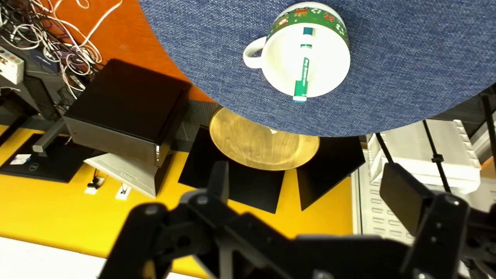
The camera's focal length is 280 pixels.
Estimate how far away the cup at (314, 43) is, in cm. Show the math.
True span ≈ 12.8 cm
Endpoints: (272, 85), (341, 18)
Apparent span = √((341 − 272)² + (85 − 18)²) = 96 px
Distance = focal length × true span / apparent span = 280 × 12.8 / 96 = 37.3 cm
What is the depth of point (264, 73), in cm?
41.5
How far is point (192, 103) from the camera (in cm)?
172.1
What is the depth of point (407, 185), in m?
0.132
